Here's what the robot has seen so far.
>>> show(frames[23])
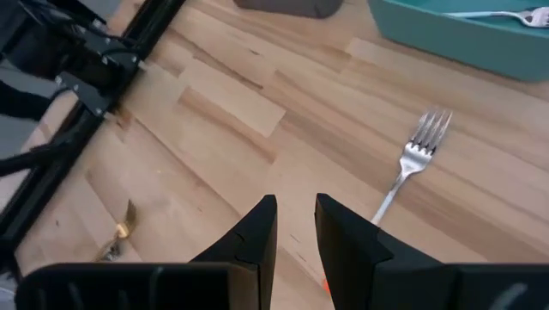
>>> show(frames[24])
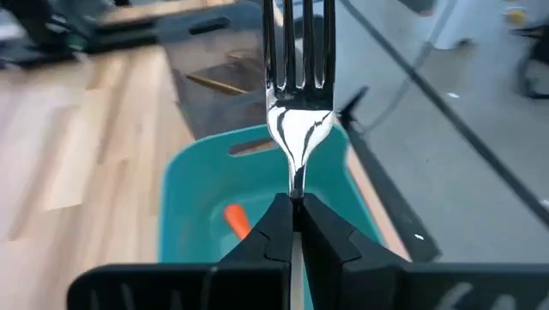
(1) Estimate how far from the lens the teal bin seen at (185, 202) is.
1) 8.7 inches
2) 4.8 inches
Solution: 1
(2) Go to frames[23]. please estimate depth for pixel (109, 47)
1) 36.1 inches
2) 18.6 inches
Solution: 2
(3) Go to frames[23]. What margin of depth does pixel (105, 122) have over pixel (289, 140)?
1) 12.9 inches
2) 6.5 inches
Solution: 2
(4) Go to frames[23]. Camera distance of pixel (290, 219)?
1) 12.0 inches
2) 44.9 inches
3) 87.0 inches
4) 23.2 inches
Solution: 1
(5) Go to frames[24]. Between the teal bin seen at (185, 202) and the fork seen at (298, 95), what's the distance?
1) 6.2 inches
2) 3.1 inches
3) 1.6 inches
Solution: 1
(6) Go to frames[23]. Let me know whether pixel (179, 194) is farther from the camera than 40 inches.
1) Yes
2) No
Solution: 2
